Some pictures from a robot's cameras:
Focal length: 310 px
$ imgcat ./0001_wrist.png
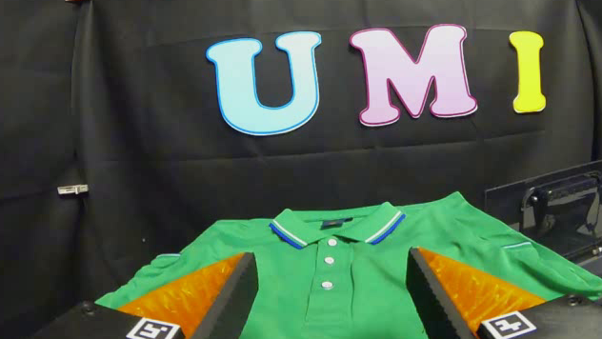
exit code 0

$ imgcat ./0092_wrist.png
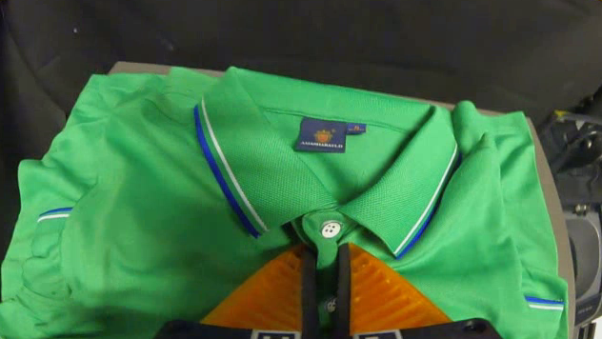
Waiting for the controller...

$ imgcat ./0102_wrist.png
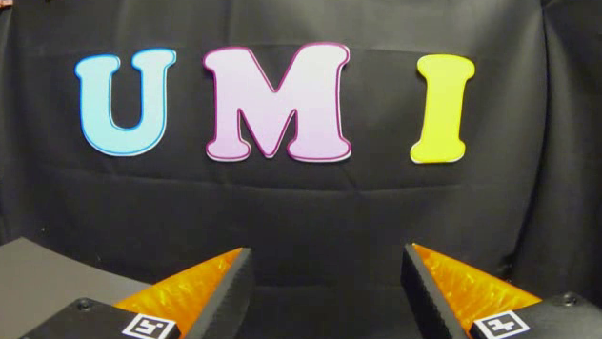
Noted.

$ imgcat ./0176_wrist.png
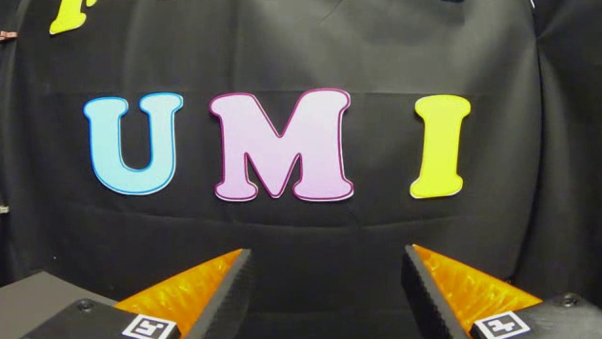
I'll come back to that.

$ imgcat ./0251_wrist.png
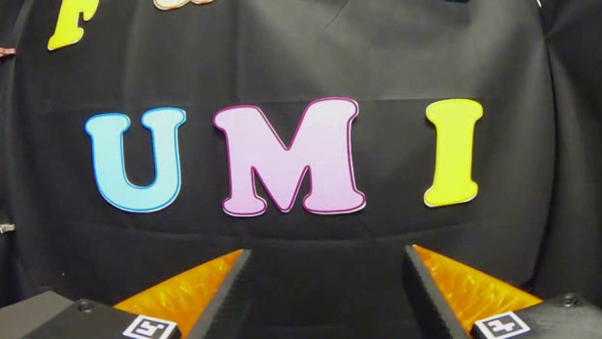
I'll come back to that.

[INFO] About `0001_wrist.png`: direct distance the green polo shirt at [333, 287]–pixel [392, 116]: 67.8 cm
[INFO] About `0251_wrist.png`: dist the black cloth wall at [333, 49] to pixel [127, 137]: 59.9 cm
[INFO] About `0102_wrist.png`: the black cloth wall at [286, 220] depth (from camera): 74.8 cm
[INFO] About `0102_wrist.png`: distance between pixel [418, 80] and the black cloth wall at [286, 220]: 49.3 cm
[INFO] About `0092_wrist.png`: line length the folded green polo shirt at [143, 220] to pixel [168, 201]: 2.1 cm
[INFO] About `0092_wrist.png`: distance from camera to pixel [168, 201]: 17.3 cm
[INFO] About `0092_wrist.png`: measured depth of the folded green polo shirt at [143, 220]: 16.7 cm
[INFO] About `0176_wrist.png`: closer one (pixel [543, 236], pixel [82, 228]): Pixel [543, 236]
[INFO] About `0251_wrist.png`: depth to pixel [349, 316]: 74.2 cm
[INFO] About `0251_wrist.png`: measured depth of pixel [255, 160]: 72.6 cm
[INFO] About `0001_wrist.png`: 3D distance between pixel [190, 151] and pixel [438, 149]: 70.9 cm
